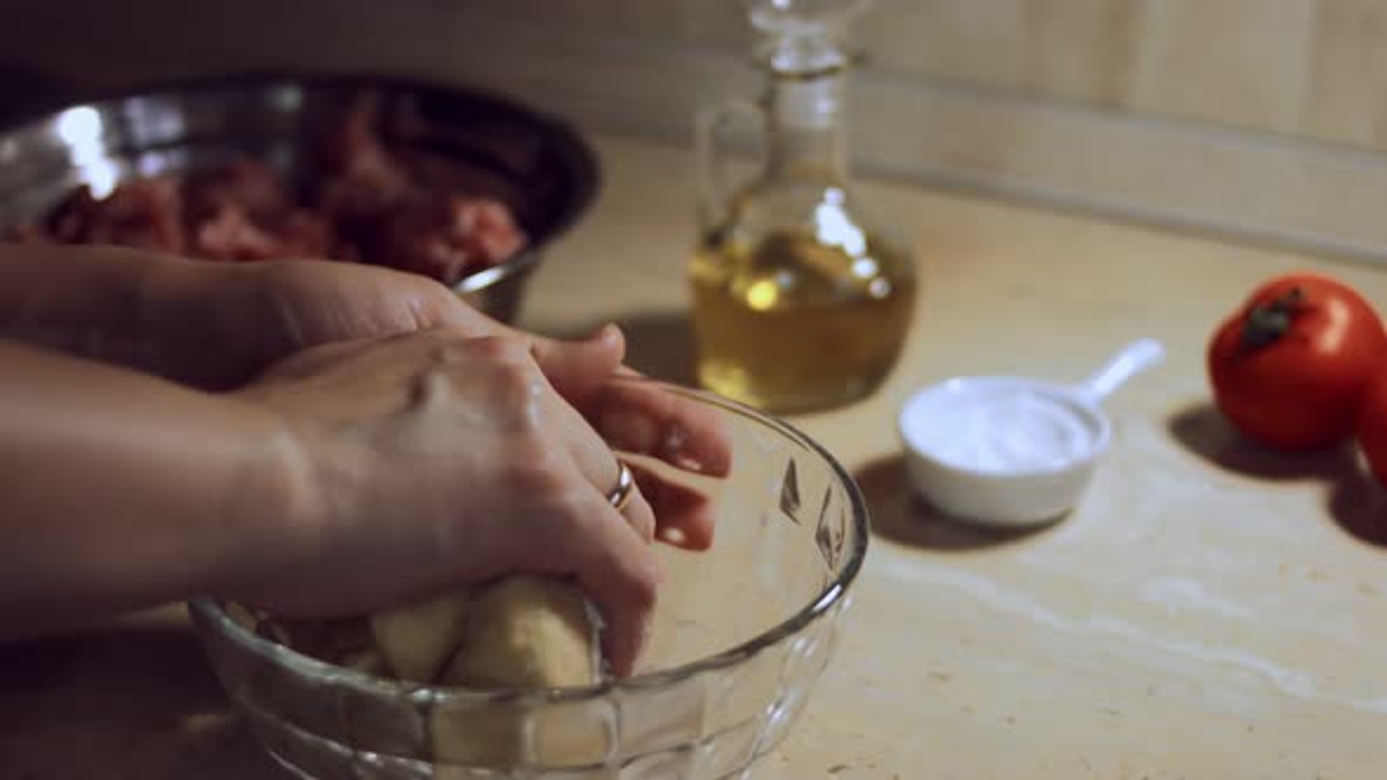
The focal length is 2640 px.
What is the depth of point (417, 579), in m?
0.807
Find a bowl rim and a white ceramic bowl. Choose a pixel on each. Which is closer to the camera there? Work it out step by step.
Bowl rim: pixel (612, 684), depth ~ 78.2 cm
White ceramic bowl: pixel (1014, 440), depth ~ 105.7 cm
Depths: 78.2 < 105.7
Closer: bowl rim
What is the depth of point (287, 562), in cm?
78.4
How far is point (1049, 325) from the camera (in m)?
1.222
